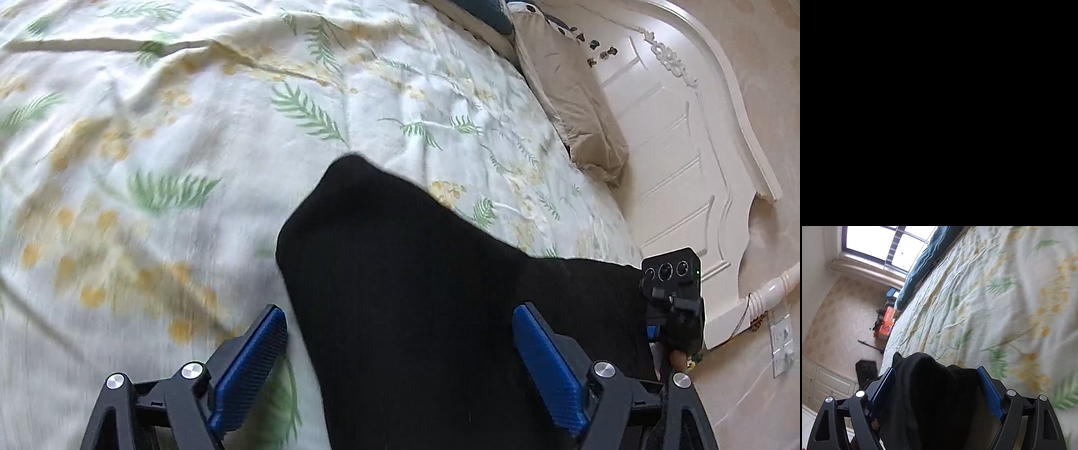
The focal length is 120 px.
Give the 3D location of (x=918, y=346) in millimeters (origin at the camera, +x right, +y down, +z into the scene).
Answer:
(-61, 23, 350)

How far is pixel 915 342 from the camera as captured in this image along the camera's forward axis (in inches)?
15.31

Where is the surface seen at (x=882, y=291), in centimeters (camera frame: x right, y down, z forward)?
(-123.7, -100.8, 233.4)

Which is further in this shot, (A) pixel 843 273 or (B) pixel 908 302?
(A) pixel 843 273

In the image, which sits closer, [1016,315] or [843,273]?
[1016,315]

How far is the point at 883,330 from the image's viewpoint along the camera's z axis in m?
1.887

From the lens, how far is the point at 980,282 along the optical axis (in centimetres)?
18.5

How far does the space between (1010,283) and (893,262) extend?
2175mm

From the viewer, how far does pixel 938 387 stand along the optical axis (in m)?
0.109

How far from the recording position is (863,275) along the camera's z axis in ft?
5.768

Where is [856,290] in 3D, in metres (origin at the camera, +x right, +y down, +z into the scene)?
(-1.770, -1.012, 2.047)

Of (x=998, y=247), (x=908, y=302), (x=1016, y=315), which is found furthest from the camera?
(x=908, y=302)

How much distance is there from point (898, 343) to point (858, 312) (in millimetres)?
2014

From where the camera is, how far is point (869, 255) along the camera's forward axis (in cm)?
158.3

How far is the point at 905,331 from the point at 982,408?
53.3cm

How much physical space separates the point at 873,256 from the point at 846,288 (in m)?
0.960

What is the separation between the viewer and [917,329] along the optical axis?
0.415 meters

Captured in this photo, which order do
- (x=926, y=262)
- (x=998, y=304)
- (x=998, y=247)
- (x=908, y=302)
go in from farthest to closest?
(x=908, y=302)
(x=926, y=262)
(x=998, y=247)
(x=998, y=304)

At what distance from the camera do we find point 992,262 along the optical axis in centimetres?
17.1

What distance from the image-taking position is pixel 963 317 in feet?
0.632

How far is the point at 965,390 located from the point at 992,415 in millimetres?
38

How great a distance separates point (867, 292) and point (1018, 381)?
2.815m

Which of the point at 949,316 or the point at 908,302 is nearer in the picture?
the point at 949,316
